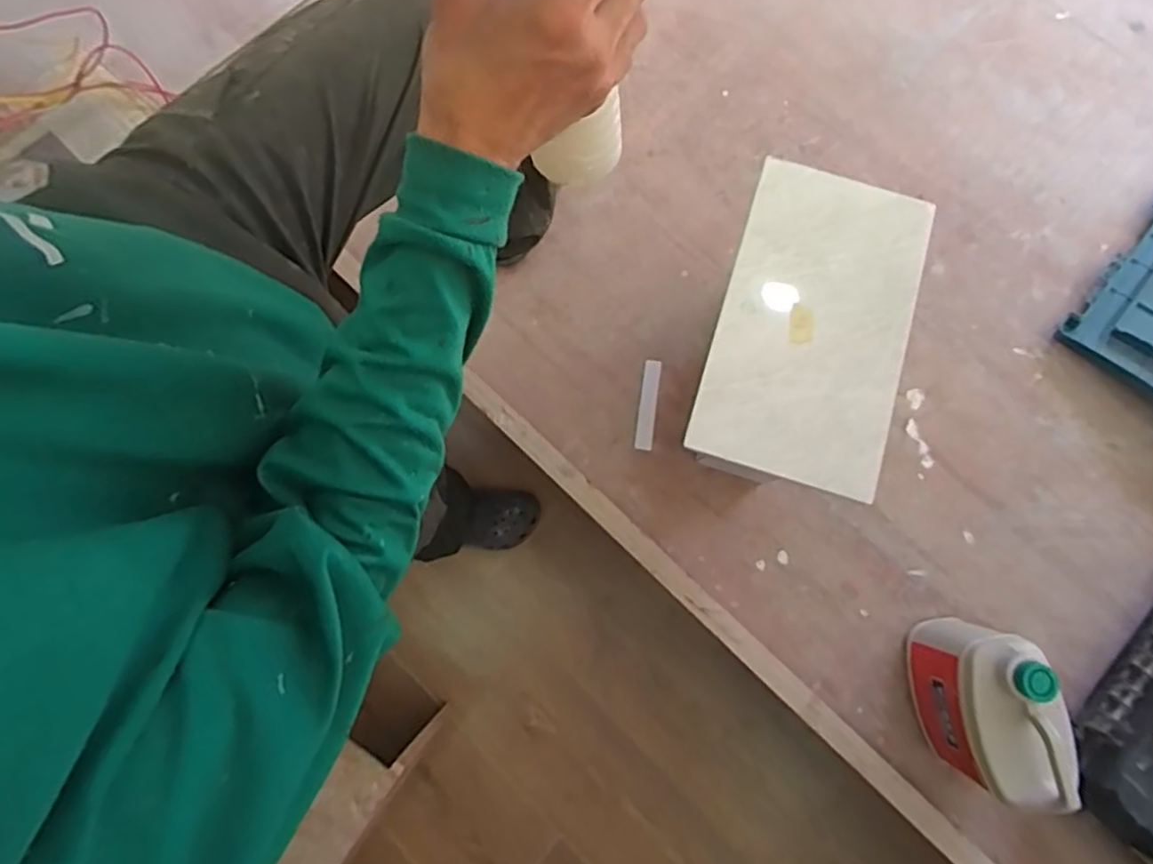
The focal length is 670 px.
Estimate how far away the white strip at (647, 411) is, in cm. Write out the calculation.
Edges: (653, 360), (642, 451)
Physical size ~ 14.0 cm
Apparent size = sqrt((653 - 642)**2 + (451 - 360)**2) = 92 px
Distance = focal length * physical size / apparent size = 670 * 14.0 / 92 = 102.0 cm
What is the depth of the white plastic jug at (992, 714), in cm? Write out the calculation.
Edges: (1008, 633), (1010, 806)
Physical size ~ 21.5 cm
Apparent size = sqrt((1010 - 1008)**2 + (806 - 633)**2) = 173 px
Distance = focal length * physical size / apparent size = 670 * 21.5 / 173 = 83.3 cm
